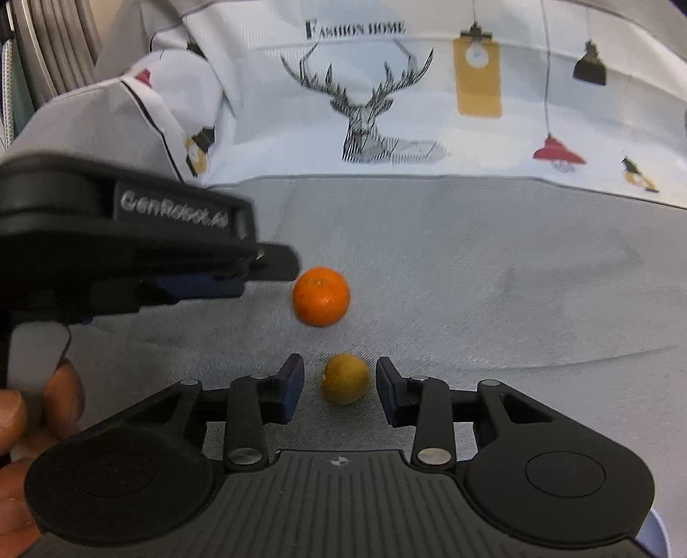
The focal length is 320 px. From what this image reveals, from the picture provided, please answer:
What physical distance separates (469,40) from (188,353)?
45.5cm

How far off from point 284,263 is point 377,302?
0.086 meters

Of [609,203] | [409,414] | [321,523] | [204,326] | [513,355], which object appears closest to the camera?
[321,523]

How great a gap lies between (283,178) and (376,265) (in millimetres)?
163

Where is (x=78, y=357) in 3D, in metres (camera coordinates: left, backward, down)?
(0.226, -0.204, 0.060)

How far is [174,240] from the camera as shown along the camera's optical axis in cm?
7.7

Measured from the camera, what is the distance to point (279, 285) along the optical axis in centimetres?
23.5

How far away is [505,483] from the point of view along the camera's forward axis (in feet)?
0.149

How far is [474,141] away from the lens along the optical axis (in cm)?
34.1

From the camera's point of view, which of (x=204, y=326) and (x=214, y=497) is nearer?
(x=214, y=497)

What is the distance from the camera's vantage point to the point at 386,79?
34.9 centimetres

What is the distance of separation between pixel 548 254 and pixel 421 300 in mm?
121

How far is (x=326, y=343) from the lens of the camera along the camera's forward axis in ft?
0.666

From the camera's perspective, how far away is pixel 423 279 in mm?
227

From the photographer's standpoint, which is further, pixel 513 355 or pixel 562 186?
pixel 562 186

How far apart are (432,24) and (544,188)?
247 millimetres

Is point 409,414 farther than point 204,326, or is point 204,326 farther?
point 204,326

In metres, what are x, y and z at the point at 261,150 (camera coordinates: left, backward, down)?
(0.104, -0.384, -0.180)

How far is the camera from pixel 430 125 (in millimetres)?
358

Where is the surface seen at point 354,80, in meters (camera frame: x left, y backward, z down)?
(-0.018, -0.352, -0.267)

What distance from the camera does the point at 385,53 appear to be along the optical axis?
0.328 meters

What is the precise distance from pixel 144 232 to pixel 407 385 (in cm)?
9.0

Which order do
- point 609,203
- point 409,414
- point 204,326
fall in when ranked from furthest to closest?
point 609,203 → point 204,326 → point 409,414
